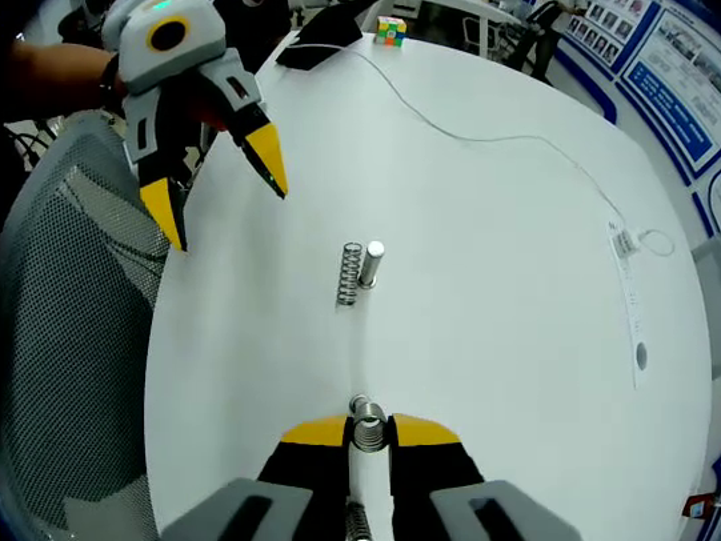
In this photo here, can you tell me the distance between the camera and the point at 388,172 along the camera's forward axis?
0.287 meters

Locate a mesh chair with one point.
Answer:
(73,328)

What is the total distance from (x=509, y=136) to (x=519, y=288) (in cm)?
25.6

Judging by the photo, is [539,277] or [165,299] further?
[539,277]

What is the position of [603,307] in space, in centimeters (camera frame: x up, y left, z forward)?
(-4.2, -30.3, 25.3)

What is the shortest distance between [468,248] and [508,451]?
0.645ft

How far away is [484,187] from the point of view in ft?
0.971

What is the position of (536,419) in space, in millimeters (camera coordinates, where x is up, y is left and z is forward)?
(-137, -163, 198)

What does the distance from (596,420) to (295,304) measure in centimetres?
34.6

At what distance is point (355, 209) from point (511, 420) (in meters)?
0.243

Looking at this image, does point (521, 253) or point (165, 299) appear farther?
point (521, 253)

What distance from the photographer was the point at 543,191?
1.022ft

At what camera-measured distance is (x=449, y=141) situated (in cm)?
32.2

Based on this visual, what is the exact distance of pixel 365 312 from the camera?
225 mm

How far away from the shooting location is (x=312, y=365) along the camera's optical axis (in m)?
0.204

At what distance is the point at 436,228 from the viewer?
0.264 metres

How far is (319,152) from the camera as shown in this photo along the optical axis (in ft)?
0.953

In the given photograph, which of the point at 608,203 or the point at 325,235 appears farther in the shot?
the point at 608,203
